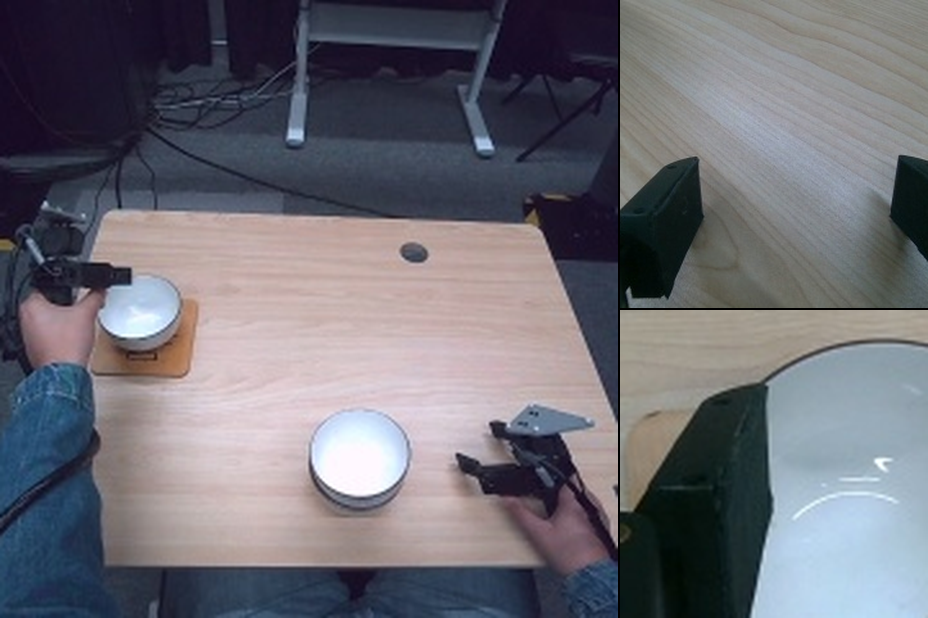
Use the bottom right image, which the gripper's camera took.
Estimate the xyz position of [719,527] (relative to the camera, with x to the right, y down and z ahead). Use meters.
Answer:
(-0.007, 0.008, 0.081)

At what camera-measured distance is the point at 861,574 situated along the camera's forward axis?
8.22 inches

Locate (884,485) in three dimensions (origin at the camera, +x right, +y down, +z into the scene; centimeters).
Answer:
(4.0, 0.7, 21.3)

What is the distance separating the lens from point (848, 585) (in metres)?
0.207

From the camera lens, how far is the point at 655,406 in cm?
22.4

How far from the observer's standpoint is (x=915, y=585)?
0.687 feet

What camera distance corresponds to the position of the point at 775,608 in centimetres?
20.0

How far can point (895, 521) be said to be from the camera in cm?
21.5

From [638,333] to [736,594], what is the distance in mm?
166

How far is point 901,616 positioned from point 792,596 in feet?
0.127

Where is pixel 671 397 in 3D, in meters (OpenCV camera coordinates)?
(-0.036, -0.024, 0.226)

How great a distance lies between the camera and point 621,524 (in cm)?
7.9

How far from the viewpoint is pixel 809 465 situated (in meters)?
0.205

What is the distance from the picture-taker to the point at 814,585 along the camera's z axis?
8.08 inches

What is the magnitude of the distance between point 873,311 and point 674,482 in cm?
19.2
